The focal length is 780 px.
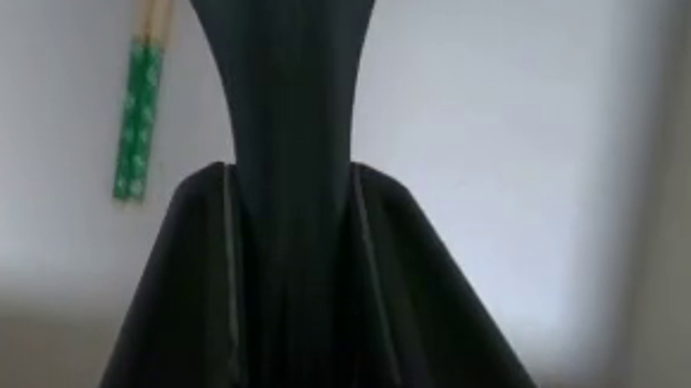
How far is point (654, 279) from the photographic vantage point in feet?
1.100

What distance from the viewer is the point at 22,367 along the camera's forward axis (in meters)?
0.366

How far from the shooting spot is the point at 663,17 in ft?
1.142

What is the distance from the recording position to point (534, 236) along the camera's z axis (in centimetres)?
36.7

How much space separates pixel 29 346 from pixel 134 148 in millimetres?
113

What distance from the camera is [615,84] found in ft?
1.176

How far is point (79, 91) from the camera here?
350 millimetres

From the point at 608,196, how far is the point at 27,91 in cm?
26.9

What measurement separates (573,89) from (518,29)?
3.6 cm

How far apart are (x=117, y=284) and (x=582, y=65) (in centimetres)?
23.4

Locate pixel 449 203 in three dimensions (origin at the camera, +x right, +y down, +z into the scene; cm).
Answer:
(4.6, 0.5, 36.5)

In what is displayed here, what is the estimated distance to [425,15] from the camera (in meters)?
0.352

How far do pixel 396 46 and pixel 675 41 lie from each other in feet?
0.366

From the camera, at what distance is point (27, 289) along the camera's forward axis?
14.25 inches

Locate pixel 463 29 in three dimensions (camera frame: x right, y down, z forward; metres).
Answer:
(0.050, -0.072, 0.353)

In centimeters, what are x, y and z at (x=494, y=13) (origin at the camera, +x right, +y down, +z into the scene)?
(6.3, -7.9, 35.2)

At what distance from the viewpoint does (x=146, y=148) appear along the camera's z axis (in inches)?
13.86
